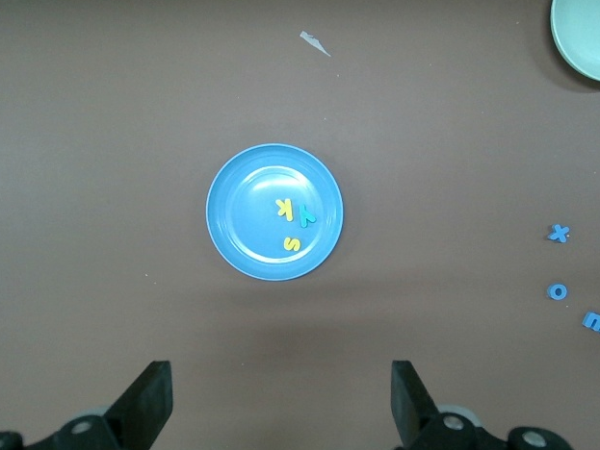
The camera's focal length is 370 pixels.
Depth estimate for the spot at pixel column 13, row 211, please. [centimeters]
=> Approx. 57.6 centimeters.
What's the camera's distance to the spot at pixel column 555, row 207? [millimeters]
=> Approx. 544 millimeters.
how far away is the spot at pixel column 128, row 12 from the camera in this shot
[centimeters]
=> Approx. 55.2 centimeters.
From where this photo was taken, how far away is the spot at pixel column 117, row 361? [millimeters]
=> Approx. 583 millimeters.
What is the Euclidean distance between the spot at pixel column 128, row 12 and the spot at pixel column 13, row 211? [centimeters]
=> Approx. 34.8 centimeters.
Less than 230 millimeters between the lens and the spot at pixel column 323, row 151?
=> No.
